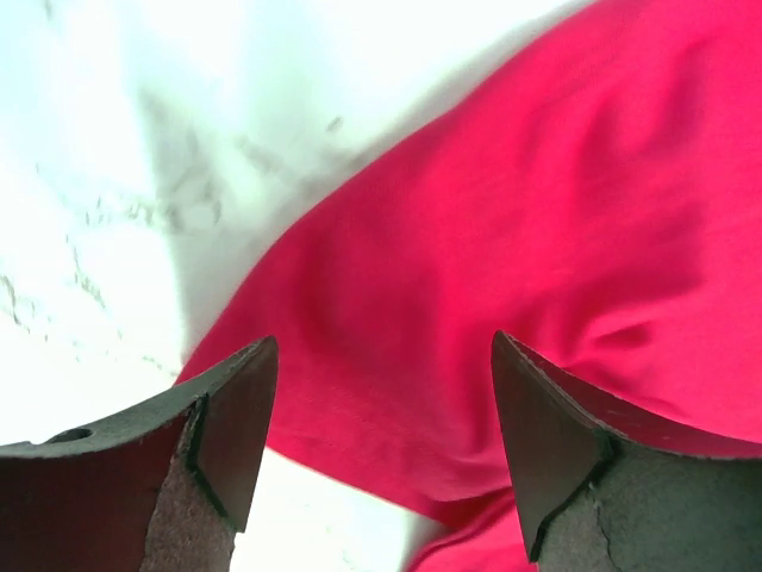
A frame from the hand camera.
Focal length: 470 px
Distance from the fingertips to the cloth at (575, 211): 95 millimeters.
